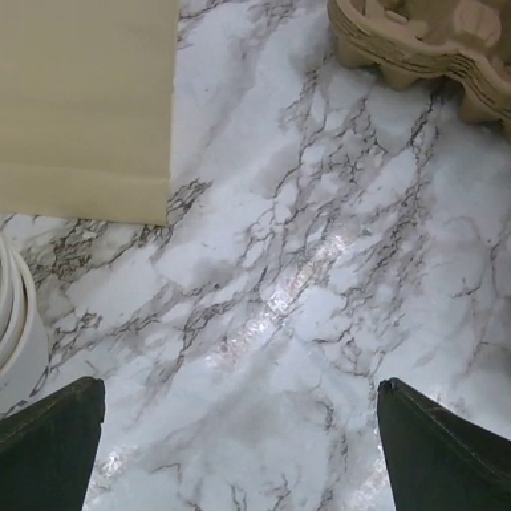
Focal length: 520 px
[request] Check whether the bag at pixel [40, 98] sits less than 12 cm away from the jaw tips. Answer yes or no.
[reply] No.
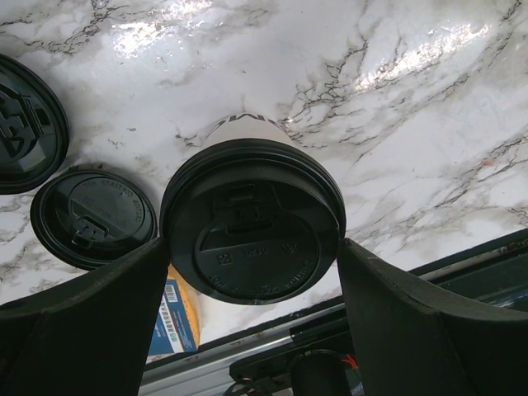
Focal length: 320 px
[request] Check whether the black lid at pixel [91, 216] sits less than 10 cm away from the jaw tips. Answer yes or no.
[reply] No.
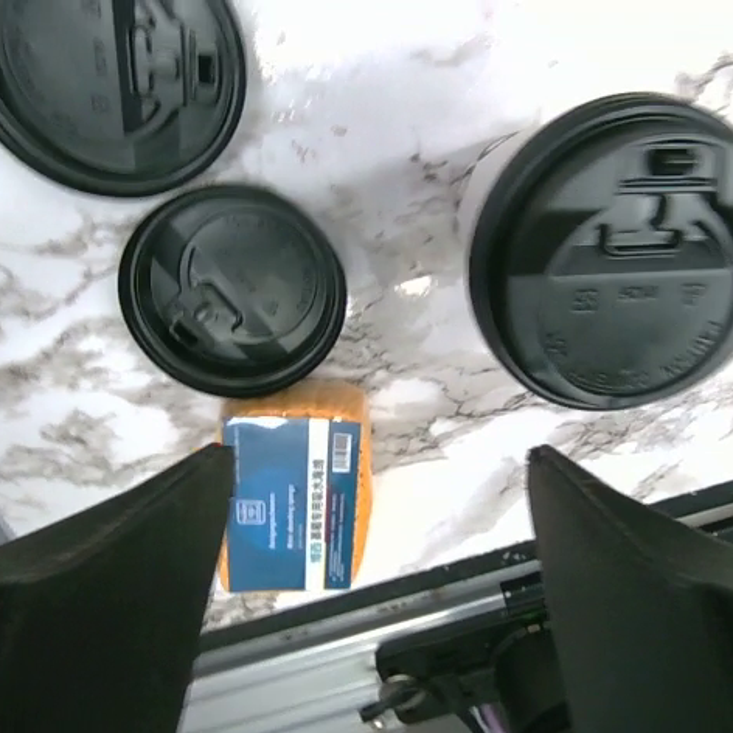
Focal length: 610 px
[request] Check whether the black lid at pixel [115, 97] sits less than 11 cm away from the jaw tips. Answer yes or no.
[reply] No.
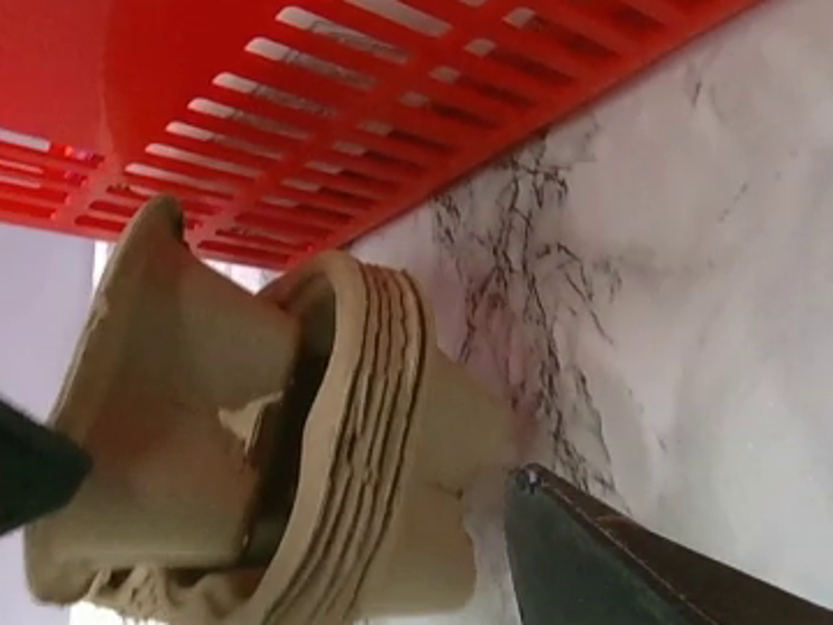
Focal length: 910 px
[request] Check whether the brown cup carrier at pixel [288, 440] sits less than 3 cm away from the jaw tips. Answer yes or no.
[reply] No.
